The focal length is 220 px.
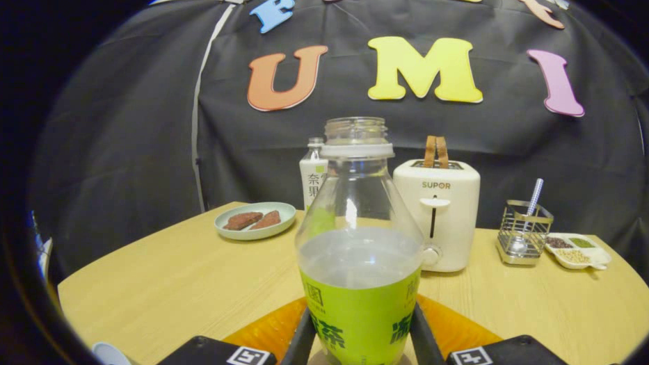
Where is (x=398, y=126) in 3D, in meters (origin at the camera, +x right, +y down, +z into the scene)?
(0.189, -0.176, 0.553)

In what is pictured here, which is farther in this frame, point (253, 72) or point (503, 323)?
point (253, 72)

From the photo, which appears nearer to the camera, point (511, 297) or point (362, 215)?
point (362, 215)

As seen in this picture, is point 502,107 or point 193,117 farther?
point 193,117

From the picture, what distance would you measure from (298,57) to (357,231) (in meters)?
0.777

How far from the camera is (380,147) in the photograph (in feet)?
0.311

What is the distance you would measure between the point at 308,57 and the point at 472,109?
0.538 metres

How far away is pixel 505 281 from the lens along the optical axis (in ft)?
0.714

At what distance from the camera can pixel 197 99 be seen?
2.792 feet

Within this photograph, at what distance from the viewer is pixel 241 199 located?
2.719 ft

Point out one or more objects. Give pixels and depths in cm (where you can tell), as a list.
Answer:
- wire caddy (524, 231)
- plate (255, 222)
- orange mat (275, 327): 9.0 cm
- white toaster (437, 222): 25.6 cm
- bottle (359, 254): 8.4 cm

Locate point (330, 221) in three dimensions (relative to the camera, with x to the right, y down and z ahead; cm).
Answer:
(0.2, 1.9, 9.2)

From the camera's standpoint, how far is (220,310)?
8.46 inches

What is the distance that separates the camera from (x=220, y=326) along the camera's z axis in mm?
184

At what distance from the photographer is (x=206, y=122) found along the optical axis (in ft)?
2.773

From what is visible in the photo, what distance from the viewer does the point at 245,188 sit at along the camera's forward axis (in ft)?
2.654

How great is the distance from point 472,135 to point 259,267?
583mm

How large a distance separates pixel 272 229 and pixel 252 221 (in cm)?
10.8
